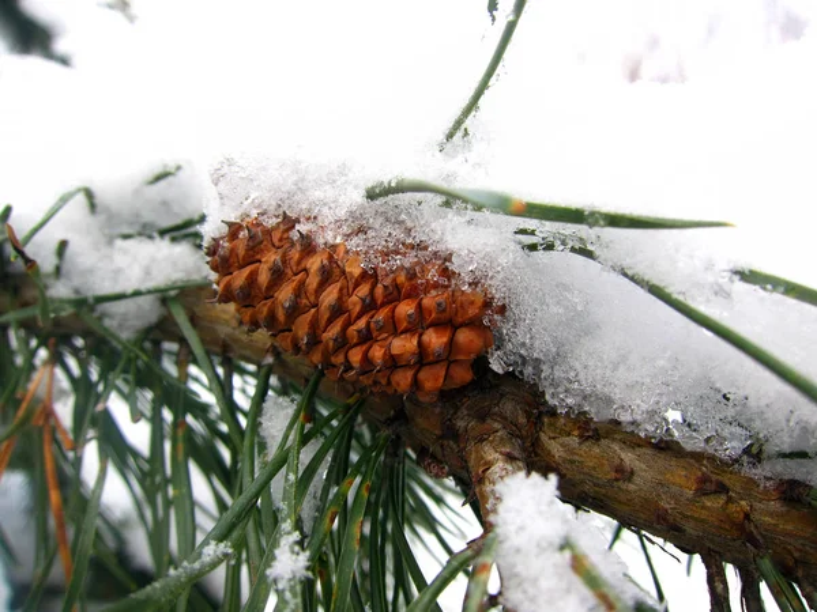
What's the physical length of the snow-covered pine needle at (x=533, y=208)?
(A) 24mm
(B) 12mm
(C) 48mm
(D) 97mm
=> C
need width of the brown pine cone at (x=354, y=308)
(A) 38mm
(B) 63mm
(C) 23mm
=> C
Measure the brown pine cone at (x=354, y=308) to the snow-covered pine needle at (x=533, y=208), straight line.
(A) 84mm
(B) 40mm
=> B
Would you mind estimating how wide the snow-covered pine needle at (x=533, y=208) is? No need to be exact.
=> 2mm
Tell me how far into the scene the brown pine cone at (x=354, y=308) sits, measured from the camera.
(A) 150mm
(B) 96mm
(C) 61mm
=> A
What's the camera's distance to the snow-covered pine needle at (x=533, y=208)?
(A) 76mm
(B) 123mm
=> B
